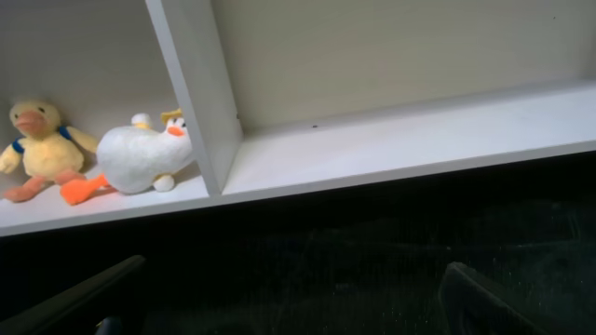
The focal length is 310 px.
Tell me the distance from the viewpoint to point (267, 279).
325 mm
How far back from the lens is point (47, 173)?
390 mm
When you look at this photo, can you tell me which of the two, point (438, 127) or point (388, 267), is positioned farther away from the camera that took it?
point (438, 127)
I'd like the distance from the camera to point (294, 295).
301 mm
How far from the camera would you say point (533, 215) is?
336 mm
Distance, point (351, 309) to point (388, 267)?
62 mm
Say whether point (351, 309) is located less than 500 mm from the camera that shot this. Write 1 for yes and 0 for no.
1
